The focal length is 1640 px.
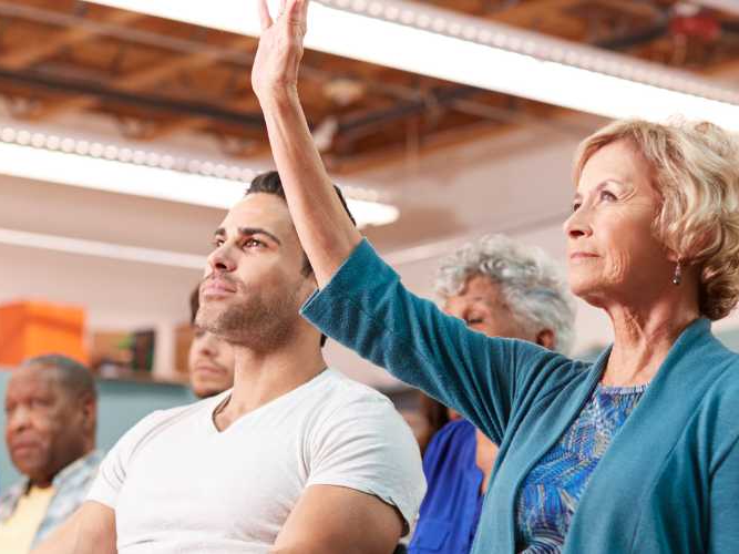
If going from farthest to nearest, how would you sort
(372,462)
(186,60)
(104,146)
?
(186,60)
(104,146)
(372,462)

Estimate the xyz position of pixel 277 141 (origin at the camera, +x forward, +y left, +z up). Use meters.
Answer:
(1.94, 0.11, 0.16)

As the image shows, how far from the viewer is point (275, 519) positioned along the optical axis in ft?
6.95

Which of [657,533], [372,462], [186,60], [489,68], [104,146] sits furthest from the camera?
[186,60]

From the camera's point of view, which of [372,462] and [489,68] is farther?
[489,68]

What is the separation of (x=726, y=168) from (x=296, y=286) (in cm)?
74

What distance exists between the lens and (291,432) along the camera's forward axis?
7.18ft

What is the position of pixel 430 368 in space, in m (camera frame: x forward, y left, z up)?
(1.95, -0.07, -0.11)

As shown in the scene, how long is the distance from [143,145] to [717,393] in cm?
533

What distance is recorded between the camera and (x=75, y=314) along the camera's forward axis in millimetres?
7706

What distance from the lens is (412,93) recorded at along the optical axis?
8.47 m

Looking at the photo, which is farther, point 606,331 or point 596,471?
point 606,331

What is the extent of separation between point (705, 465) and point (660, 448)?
0.05 meters

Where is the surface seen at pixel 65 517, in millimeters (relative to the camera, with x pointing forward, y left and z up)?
(3831, 700, -557)

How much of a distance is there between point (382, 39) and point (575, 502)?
325 cm

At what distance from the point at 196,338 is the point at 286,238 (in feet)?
6.03

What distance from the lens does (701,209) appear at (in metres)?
1.83

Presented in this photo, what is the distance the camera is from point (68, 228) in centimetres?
958

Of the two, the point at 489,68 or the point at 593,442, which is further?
the point at 489,68

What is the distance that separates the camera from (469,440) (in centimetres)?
301

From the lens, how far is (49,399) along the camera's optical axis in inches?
174

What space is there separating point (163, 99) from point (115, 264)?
1355 mm

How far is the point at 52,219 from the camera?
9526 millimetres
